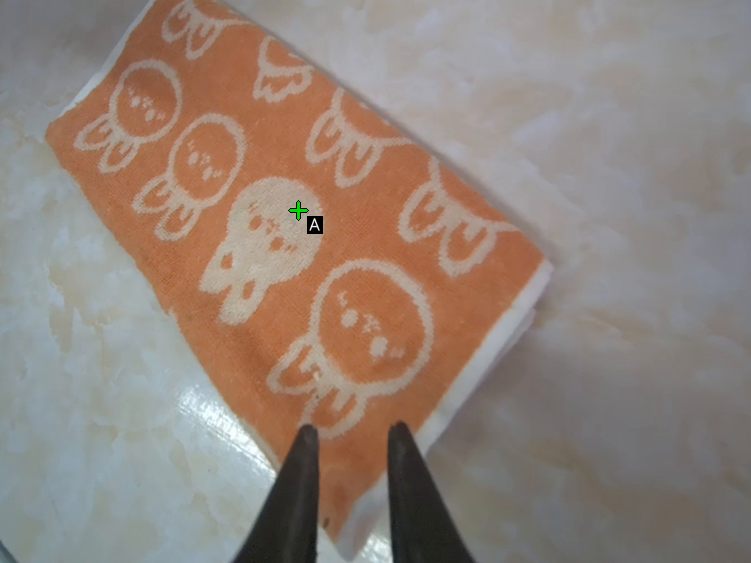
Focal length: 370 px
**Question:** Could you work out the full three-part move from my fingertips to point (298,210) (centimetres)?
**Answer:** 2.1 cm left, then 2.0 cm up, then 9.2 cm forward

